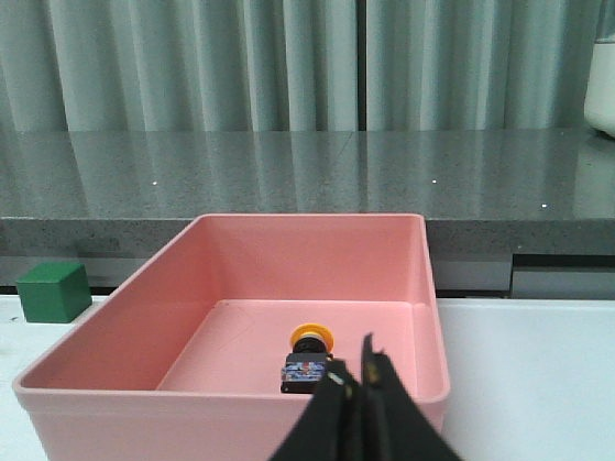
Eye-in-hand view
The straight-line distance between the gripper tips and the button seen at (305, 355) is thirty-three centimetres.
